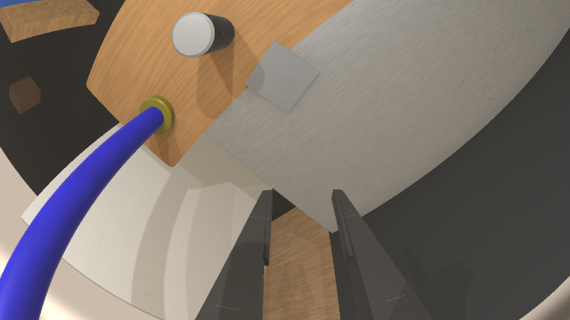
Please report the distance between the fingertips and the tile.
0.316 meters

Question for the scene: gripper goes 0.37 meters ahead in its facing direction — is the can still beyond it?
no

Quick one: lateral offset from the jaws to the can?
left by 0.118 meters

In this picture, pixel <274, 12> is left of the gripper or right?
left

